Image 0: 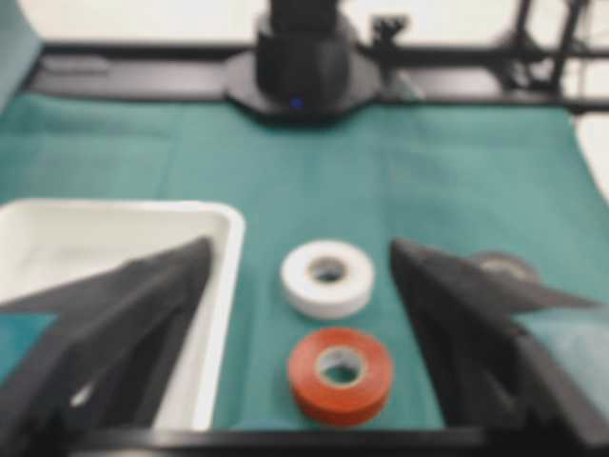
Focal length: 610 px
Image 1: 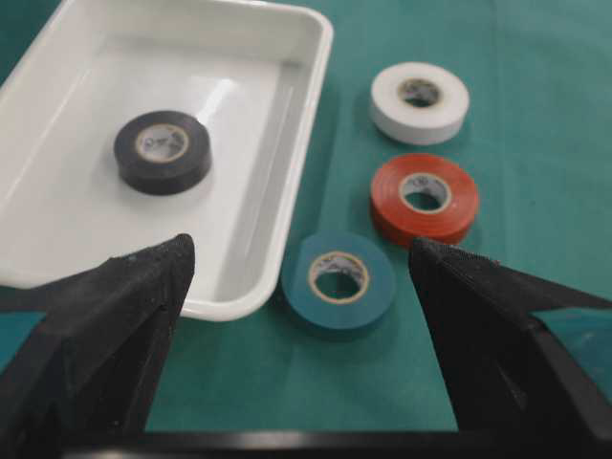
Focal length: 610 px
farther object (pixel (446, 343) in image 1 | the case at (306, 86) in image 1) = case at (306, 86) in image 1
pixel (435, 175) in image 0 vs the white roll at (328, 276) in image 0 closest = white roll at (328, 276) in image 0
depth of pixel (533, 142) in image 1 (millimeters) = 472
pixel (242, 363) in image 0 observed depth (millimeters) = 455
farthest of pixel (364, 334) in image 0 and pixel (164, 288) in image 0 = pixel (364, 334) in image 0
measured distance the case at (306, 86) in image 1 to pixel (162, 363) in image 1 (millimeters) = 341
